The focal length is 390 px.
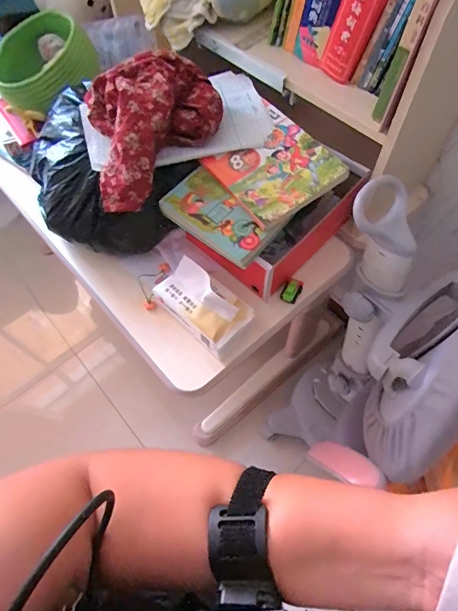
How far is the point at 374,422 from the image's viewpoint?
0.667 m

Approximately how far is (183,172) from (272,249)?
0.217m

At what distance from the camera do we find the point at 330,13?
1.960 feet

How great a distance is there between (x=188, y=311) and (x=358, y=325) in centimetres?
38.8

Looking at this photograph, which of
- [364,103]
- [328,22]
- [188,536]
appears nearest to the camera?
[188,536]

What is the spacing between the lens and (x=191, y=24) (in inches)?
27.52

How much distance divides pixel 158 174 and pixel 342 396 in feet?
2.212

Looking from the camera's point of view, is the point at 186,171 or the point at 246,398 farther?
the point at 246,398

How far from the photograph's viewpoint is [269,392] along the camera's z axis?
1296mm

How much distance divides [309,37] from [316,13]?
0.037m

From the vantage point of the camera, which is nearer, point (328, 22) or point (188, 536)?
point (188, 536)

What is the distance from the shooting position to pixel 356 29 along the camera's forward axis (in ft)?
1.878

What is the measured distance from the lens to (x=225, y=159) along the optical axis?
25.22 inches

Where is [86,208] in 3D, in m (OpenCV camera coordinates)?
(-0.244, -0.167, 0.676)

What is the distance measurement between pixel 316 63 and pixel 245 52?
14.1 cm

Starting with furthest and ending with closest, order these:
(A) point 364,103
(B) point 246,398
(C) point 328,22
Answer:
(B) point 246,398
(A) point 364,103
(C) point 328,22

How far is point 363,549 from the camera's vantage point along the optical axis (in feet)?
0.707

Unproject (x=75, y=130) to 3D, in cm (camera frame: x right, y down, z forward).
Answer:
(-25.6, -29.1, 65.6)

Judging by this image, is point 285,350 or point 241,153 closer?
point 241,153

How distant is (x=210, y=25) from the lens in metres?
0.709

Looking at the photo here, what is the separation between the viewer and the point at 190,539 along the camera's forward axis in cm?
24.2

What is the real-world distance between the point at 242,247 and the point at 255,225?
0.044m

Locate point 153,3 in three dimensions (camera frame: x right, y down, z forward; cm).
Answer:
(-13.8, -55.5, 72.6)
